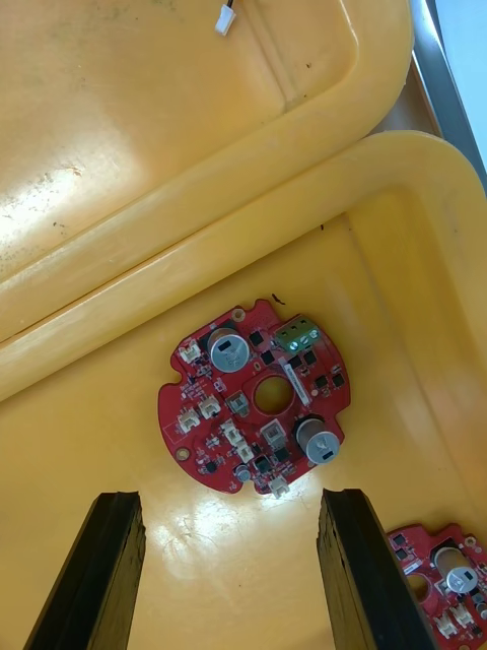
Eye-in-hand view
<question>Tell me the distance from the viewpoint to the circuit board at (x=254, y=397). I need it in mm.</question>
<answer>That's 184 millimeters.</answer>
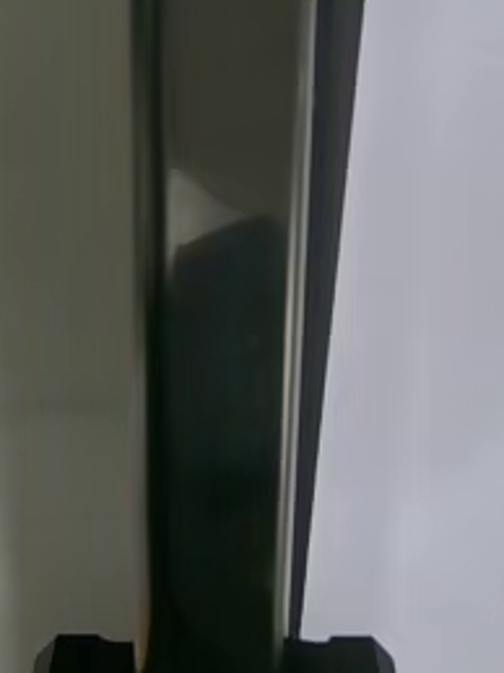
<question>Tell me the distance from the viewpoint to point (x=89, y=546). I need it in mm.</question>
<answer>That's 154 millimeters.</answer>
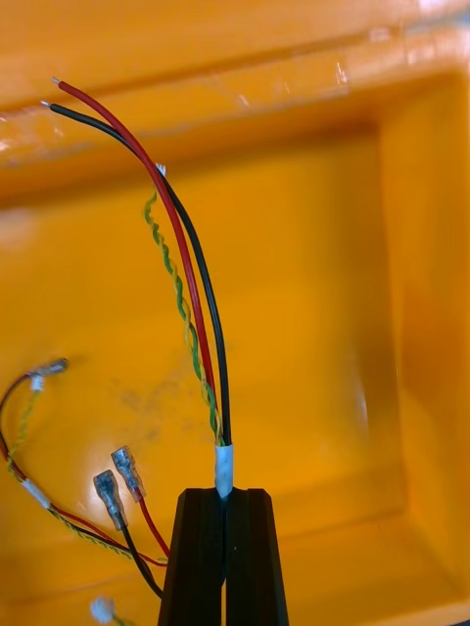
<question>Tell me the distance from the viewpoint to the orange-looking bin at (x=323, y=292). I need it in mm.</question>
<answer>That's 228 millimeters.</answer>
